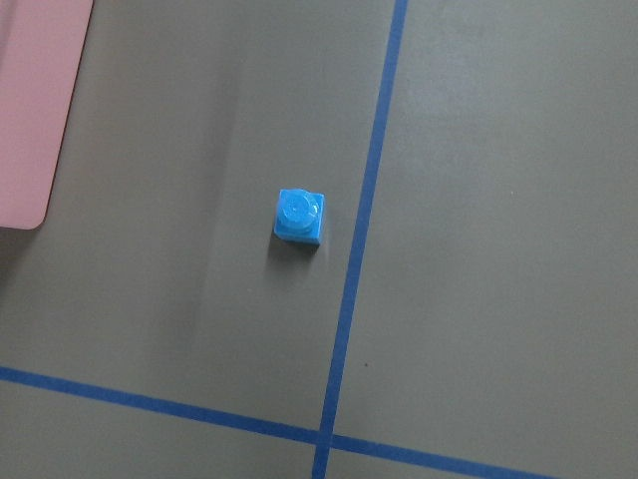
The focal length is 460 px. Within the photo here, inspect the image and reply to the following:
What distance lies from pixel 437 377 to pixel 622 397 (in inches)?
5.21

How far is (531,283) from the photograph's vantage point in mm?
341

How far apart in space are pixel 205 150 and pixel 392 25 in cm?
18.0

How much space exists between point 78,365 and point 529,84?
40.9cm

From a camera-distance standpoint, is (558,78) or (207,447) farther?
(558,78)

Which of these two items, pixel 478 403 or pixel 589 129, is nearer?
pixel 478 403

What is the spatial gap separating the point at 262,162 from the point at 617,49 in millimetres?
293

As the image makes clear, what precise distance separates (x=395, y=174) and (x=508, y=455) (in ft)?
0.721

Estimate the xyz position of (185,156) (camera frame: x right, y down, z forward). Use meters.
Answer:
(-0.106, -0.065, 0.364)

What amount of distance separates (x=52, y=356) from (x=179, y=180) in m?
0.165

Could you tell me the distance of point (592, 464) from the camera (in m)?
0.324

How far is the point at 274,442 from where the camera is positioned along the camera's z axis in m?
0.335

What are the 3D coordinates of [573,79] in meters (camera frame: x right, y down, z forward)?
(0.198, -0.124, 0.359)

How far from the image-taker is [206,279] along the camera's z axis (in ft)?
1.153

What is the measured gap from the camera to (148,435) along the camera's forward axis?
1.113ft

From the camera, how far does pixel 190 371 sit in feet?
1.127

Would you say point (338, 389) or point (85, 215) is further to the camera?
point (85, 215)

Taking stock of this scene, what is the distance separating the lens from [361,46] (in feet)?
1.213

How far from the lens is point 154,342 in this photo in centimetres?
34.7

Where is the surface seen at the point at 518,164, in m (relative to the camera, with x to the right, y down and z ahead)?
(0.152, -0.056, 0.353)

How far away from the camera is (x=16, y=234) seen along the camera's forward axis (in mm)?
362
